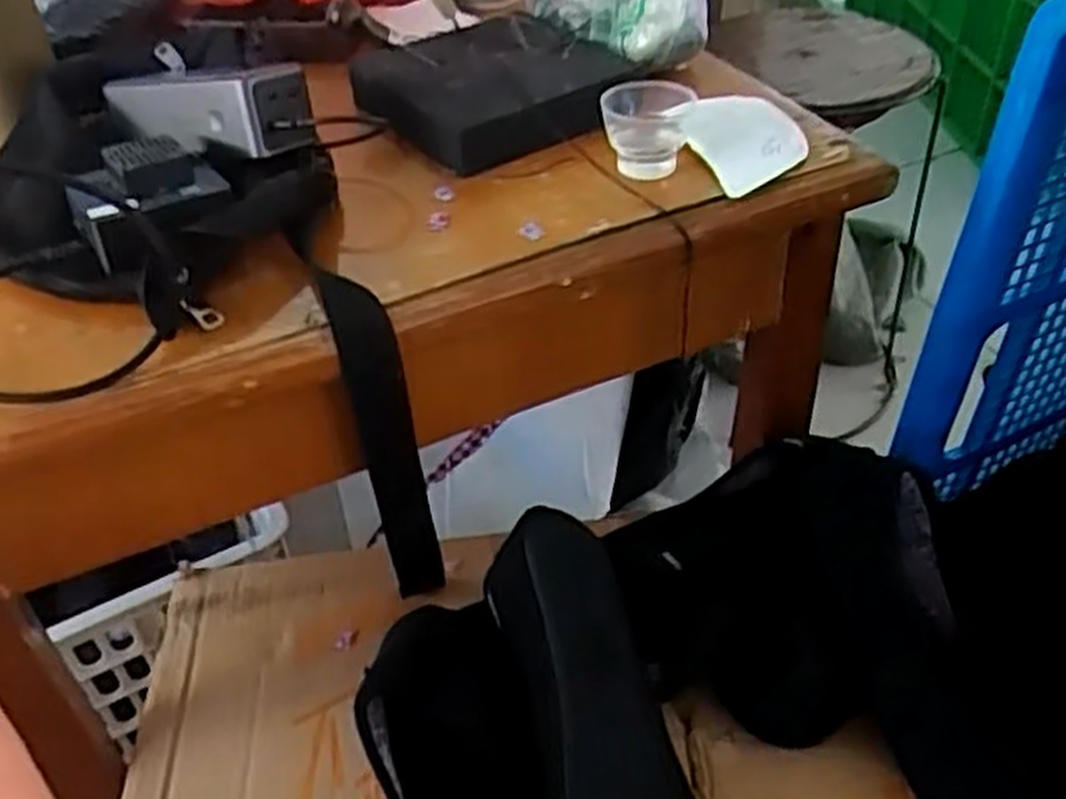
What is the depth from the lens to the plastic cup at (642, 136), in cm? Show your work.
Edge pixels: (648, 79), (648, 180)
Physical size across the line of sight ≈ 6.1 cm
Size in the image = 180 - 79 = 101 px
Focal length ≈ 960 px
Depth = focal length × physical size / size in the image = 960 × 6.1 / 101 = 58.0 cm
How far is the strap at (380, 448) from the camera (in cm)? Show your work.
Edge pixels: (345, 277), (431, 592)
Physical size across the line of sight ≈ 19.5 cm
Size in the image = √((431 - 345)² + (592 - 277)²) = 327 px
Depth = focal length × physical size / size in the image = 960 × 19.5 / 327 = 57.2 cm
